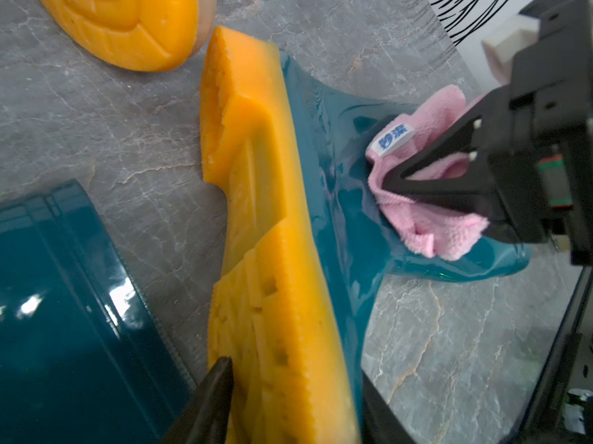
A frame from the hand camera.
How far away from the viewer does the pink cloth near column 434, row 226 sit? I need it in centimeters. Round it. The camera sees the pink cloth near column 434, row 226 at a depth of 15 centimeters.
Let me check the distance from the spot at pixel column 62, row 213 to the spot at pixel column 310, row 396. I need it in centimeters. Round it. The Euclidean distance from the spot at pixel column 62, row 213 to the spot at pixel column 310, row 396 measures 11 centimeters.
Estimate how far from the lens the orange sole near column 260, row 215 is. I need it in centimeters. Round it. The z-distance from the camera to the orange sole near column 260, row 215 is 9 centimeters.
Estimate how far the orange sole near column 260, row 215 lies from the pink cloth near column 434, row 226 in the physical scene. I need it in centimeters. Round it. Measured in 3D, the distance from the pink cloth near column 434, row 226 to the orange sole near column 260, row 215 is 11 centimeters.
